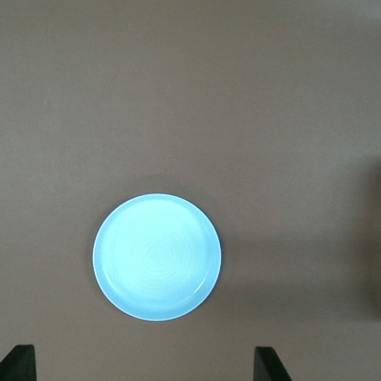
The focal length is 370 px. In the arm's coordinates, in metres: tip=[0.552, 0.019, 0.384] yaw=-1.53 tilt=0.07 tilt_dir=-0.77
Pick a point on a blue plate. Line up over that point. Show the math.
Blue plate: at (157, 256)
Where the gripper would land: (148, 258)
Gap right in the image ≈ 0.013 m
Gap up in the image ≈ 0.002 m
Image right, in the arm's axes = (cos(yaw), sin(yaw)) = (cos(-1.53), sin(-1.53)) = (0.041, -0.999)
Image up, in the arm's axes = (-sin(yaw), cos(yaw)) = (0.999, 0.041)
Move = gap right · image right + gap up · image up = 0.013 · (0.041, -0.999) + 0.002 · (0.999, 0.041) = (0.003, -0.013) m
New position = tip + move = (0.552, 0.019) + (0.003, -0.013) = (0.555, 0.006) m
Length of the move = √(0.003² + (-0.013)²) = 0.013 m
Already lined up (within 0.02 m)? 0.013 < 0.02, so yes
